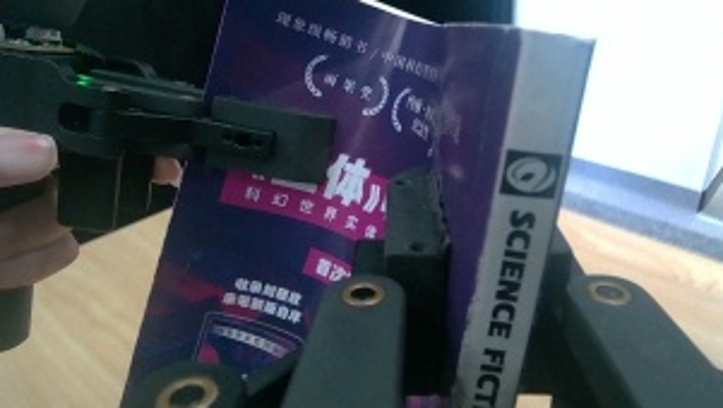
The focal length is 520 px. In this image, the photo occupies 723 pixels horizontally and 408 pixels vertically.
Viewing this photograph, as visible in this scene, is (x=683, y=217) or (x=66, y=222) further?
(x=683, y=217)

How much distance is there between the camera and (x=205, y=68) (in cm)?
130.6

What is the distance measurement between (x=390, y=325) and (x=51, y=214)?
16.5 cm

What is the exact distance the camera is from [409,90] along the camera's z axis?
0.171 m

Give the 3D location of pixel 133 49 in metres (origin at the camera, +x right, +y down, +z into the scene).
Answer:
(-0.497, -0.342, 1.177)

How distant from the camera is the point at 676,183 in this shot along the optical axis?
65.75 inches

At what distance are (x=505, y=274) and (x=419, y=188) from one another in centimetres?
4.4

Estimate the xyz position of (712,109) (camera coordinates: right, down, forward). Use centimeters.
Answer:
(108.9, -29.4, 150.8)

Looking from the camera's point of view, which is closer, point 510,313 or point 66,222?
point 510,313

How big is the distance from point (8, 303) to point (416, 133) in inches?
6.31

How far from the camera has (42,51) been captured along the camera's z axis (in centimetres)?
17.1

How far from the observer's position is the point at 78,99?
0.150 m

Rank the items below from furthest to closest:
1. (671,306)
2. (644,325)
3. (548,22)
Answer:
(548,22) > (671,306) > (644,325)

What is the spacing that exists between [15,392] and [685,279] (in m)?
0.503

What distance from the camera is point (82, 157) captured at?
0.163 meters

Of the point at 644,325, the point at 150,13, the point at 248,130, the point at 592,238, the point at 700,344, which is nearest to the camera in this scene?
the point at 644,325

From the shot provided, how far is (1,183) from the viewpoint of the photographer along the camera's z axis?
0.502 ft

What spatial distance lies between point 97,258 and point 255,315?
38.8 cm

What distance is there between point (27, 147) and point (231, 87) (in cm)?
5.9

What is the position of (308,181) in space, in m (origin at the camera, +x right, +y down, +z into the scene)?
(-0.017, -0.008, 0.174)

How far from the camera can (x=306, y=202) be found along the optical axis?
179mm

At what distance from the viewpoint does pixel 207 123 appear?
6.47 inches

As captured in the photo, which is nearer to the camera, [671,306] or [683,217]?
[671,306]
